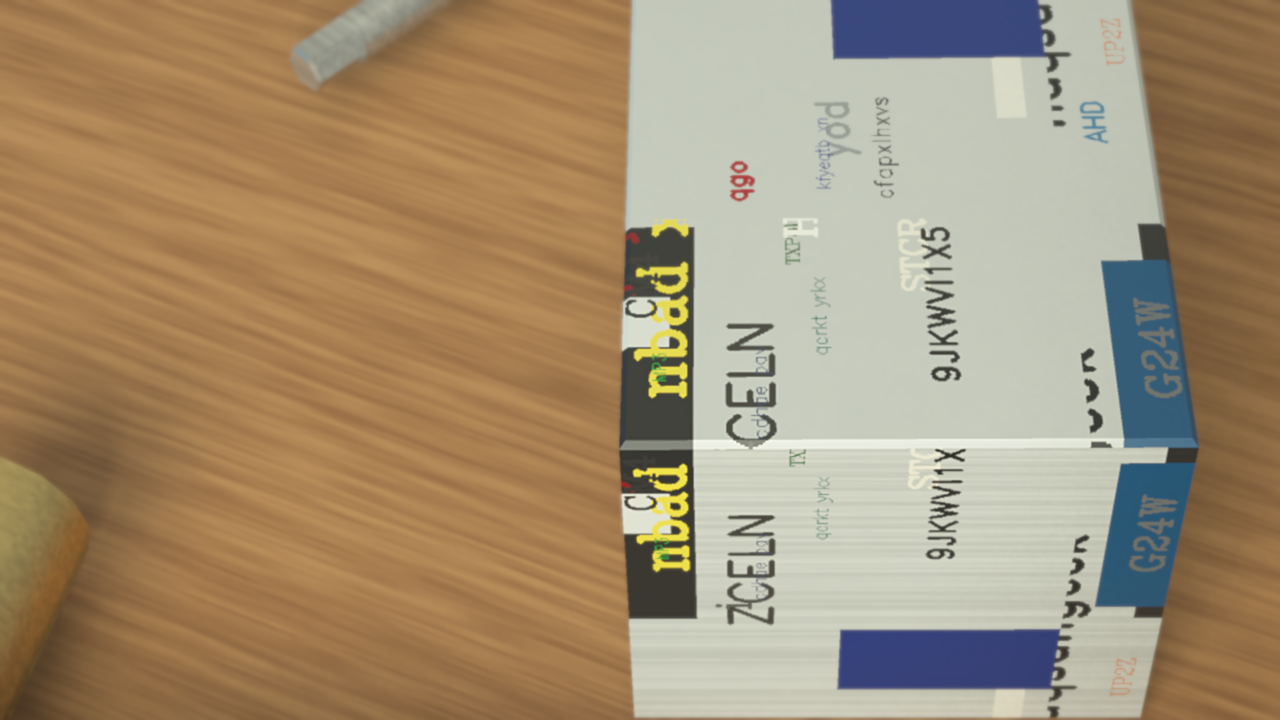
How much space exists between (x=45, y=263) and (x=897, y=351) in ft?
0.523

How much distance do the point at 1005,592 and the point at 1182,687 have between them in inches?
1.61

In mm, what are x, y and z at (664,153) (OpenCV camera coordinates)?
(3, -27, 339)

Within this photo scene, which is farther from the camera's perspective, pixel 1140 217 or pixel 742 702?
pixel 742 702

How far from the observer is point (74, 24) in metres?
0.449

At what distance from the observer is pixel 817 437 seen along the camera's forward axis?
1.010 feet

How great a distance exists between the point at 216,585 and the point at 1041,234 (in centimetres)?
12.9

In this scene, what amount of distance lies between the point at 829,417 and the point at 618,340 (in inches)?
3.67

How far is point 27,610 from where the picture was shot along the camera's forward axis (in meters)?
0.348

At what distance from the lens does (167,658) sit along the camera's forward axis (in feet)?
1.193

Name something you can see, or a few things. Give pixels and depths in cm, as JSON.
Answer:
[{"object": "box", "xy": [896, 361], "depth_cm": 31.5}]

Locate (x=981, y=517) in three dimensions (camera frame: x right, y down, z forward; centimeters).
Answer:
(4.2, 1.9, 31.8)

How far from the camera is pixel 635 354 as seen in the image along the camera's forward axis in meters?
0.317

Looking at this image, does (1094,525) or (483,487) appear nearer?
(1094,525)

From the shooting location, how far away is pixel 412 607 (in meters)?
0.368

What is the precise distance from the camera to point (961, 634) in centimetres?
33.7

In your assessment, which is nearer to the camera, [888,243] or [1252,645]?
[888,243]

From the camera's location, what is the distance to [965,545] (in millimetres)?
322
